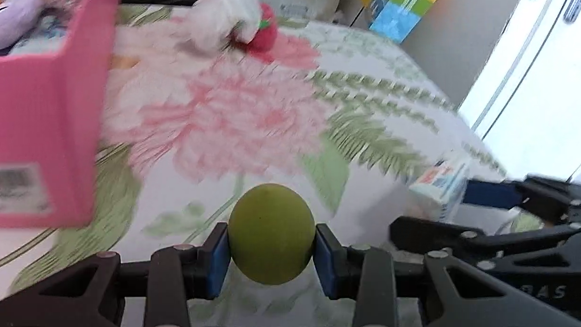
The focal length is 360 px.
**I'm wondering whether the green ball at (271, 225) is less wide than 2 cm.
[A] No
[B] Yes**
[A]

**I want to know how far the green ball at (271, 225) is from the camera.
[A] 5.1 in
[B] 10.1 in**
[A]

